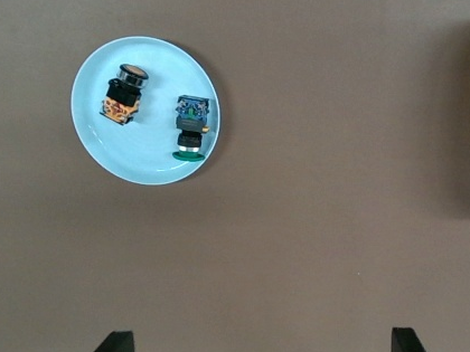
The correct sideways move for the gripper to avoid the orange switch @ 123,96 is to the right.
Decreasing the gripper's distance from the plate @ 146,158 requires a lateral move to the left.
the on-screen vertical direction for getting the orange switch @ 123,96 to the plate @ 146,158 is down
